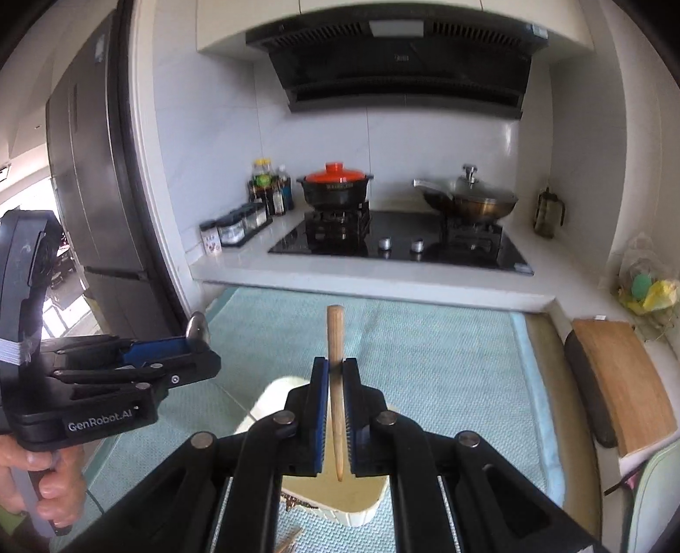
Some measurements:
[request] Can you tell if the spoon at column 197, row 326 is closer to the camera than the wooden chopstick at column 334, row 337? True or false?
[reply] False.
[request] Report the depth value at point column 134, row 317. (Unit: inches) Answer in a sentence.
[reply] The z-distance from the camera to point column 134, row 317 is 37.4 in.
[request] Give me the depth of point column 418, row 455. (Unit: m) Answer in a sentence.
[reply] Point column 418, row 455 appears at a camera distance of 0.059 m.
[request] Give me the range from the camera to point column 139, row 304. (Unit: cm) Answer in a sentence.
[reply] The z-distance from the camera to point column 139, row 304 is 87.1 cm.
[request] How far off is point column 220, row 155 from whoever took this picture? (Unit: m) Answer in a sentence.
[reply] The distance between the lens and point column 220, row 155 is 0.830 m.
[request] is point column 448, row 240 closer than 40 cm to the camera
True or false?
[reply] False.
